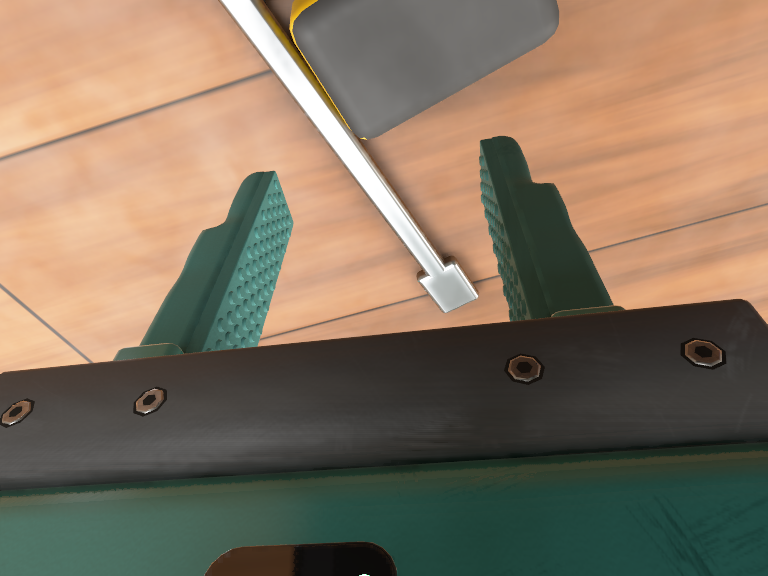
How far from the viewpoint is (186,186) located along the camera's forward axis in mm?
212

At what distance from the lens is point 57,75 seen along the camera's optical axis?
0.175 m

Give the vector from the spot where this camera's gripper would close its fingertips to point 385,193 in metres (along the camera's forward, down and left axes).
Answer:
(0.067, -0.010, -0.002)

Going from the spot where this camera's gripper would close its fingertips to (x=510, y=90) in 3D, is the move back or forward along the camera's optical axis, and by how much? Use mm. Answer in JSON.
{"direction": "forward", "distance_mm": 49}

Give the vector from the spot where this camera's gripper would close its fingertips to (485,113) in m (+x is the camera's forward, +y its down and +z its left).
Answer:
(0.055, -0.042, -0.044)

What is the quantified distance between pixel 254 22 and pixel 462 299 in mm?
168

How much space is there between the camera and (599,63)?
19.5 cm

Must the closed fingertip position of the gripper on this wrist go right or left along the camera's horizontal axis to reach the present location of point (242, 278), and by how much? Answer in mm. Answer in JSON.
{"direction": "left", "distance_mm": 32}

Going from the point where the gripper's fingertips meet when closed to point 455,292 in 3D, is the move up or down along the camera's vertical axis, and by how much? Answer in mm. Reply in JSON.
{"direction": "down", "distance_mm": 35}

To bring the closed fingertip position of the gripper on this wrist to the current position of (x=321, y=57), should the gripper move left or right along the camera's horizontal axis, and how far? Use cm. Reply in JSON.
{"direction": "left", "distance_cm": 1.9}

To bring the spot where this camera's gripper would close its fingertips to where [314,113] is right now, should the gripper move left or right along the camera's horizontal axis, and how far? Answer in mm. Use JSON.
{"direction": "left", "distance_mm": 26}

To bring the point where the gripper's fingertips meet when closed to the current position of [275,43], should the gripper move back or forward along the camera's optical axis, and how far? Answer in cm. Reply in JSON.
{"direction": "forward", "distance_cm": 1.9}

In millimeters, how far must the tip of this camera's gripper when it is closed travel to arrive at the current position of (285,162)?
76

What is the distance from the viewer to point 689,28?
0.620 feet

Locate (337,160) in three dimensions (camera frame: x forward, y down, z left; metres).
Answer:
(0.211, -0.056, 0.020)

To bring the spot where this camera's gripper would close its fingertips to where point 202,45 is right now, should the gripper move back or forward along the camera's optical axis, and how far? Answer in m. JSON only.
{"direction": "forward", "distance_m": 0.025}

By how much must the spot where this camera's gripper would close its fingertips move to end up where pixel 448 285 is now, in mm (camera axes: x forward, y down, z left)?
(112, 31, -36)

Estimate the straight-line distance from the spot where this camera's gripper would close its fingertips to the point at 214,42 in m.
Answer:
0.086
